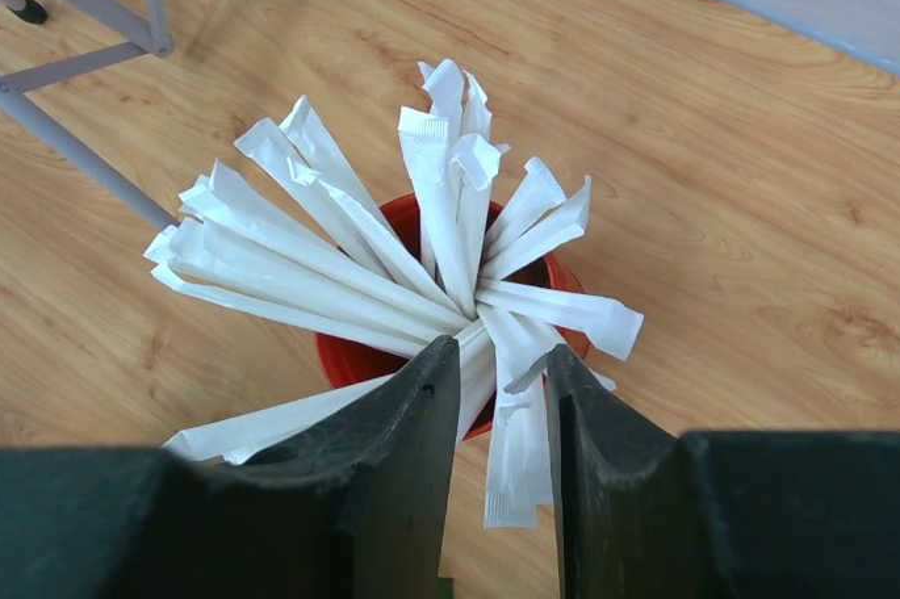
<question>Which direction, left or right, aligns the end effector with the red cup at (354, 363)?</question>
<answer>left</answer>
<question>What's the approach-axis offset to the red cup at (354, 363) from the fingertips? Roughly is fine.</question>
<answer>5 centimetres</answer>
